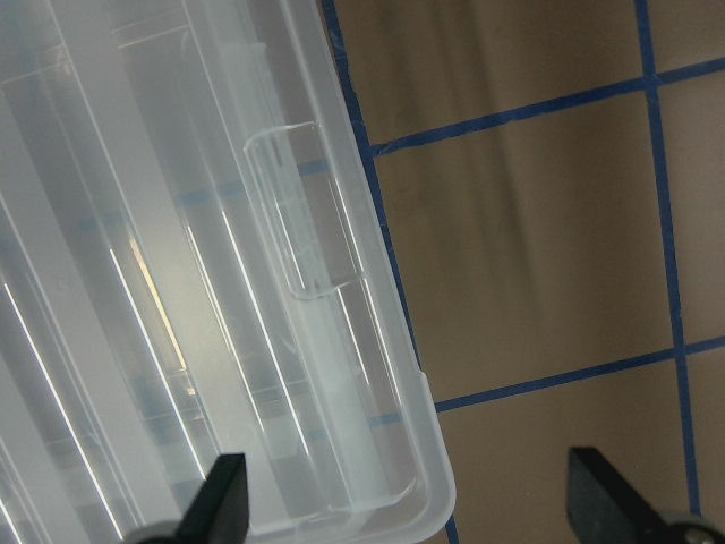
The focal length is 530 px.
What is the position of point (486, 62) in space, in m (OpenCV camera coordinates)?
(0.096, -0.166, 0.418)

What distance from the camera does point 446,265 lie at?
456 millimetres

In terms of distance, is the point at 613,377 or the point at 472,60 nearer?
the point at 472,60

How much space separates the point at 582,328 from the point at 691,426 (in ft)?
0.497

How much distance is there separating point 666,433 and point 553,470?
112mm

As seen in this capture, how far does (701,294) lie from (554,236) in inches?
5.73

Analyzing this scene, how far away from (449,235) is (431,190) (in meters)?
0.041

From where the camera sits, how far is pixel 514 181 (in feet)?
1.444

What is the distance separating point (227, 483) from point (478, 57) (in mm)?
384

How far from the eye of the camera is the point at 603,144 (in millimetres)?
434

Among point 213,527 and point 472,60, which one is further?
point 472,60

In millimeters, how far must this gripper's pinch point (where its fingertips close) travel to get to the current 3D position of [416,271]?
304

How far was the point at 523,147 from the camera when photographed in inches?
17.08

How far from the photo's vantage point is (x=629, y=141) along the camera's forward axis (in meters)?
0.433

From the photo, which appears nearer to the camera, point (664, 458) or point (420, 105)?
point (420, 105)

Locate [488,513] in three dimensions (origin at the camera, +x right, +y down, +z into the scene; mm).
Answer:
(122, 238, 517)

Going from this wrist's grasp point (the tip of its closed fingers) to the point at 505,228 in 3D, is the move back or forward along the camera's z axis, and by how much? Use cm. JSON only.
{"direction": "forward", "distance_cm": 28.9}

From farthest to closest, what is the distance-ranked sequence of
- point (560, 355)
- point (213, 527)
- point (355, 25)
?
point (560, 355), point (355, 25), point (213, 527)

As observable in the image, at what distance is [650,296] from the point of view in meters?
0.465

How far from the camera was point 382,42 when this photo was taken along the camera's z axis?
1.355ft

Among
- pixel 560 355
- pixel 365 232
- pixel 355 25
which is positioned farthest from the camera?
pixel 560 355

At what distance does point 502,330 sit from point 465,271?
65 millimetres

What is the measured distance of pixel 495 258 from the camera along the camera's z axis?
0.456 metres

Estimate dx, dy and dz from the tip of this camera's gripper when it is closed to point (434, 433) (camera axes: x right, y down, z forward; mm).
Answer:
(26, 31, 129)

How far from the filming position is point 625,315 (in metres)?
0.470

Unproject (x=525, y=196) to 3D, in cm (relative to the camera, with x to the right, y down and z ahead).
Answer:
(13.5, -6.3, 44.3)

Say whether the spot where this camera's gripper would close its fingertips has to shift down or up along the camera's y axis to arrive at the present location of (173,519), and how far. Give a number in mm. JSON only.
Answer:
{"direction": "down", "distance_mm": 144}
